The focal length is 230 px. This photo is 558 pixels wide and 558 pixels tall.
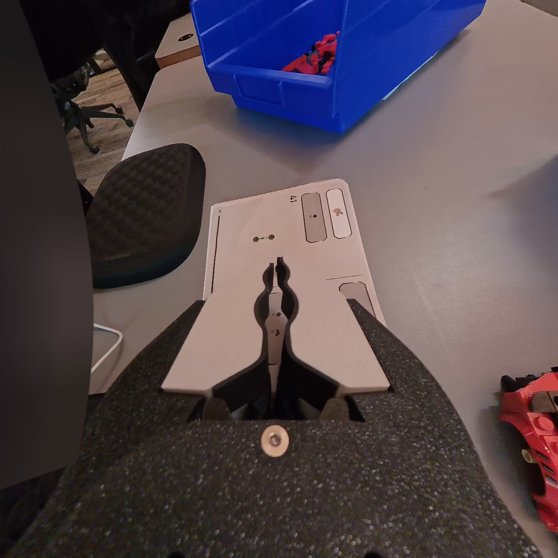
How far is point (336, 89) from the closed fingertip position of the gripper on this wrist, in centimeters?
16.2

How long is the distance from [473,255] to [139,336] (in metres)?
0.251

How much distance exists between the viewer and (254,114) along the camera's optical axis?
12.19 inches

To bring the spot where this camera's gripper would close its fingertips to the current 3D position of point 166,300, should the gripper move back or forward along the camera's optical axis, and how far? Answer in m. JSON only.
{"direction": "forward", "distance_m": 0.051}

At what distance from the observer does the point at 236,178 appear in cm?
25.4

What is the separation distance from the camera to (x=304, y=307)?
9.1cm

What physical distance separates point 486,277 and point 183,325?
18.2 cm

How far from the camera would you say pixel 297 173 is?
0.237 m

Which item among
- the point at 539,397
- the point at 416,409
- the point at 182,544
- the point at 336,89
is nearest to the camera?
the point at 182,544

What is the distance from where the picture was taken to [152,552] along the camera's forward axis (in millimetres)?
37

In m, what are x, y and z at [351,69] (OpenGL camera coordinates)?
(0.059, 0.170, -0.190)

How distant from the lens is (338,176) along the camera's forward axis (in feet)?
0.730

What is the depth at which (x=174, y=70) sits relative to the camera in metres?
0.451

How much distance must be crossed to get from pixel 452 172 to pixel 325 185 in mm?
105

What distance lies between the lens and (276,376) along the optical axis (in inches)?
5.74

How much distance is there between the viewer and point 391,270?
0.547 feet

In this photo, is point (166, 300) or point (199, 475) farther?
point (166, 300)

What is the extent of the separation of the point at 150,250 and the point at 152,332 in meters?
0.070

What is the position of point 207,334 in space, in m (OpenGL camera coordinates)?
(-0.024, -0.019, -0.079)

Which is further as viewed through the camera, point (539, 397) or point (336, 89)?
point (336, 89)

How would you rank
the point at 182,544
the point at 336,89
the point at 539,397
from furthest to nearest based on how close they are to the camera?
the point at 336,89, the point at 539,397, the point at 182,544

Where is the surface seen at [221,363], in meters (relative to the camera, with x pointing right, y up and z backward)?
(-0.017, -0.025, -0.070)

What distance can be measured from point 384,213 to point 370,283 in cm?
6.6

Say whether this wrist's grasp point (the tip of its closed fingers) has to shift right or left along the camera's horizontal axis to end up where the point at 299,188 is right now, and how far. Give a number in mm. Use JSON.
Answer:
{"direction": "right", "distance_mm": 21}

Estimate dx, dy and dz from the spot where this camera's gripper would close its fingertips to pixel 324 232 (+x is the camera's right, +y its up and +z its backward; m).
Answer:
(0.039, 0.028, -0.050)

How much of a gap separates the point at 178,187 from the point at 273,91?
0.451 feet

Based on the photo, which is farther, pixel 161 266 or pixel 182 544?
pixel 161 266
